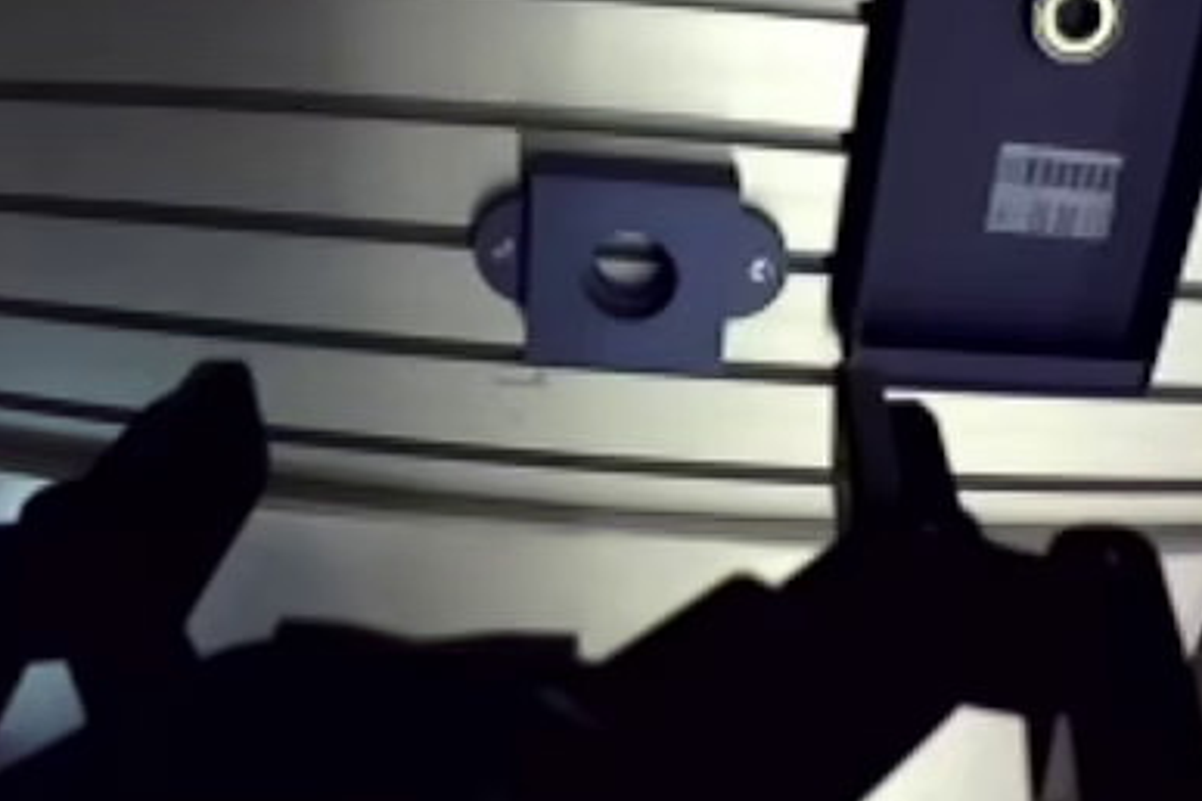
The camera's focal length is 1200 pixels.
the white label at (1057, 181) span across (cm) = 3.6
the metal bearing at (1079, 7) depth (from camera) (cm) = 41.5
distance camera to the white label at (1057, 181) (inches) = 17.5
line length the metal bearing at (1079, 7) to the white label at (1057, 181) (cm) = 6.8
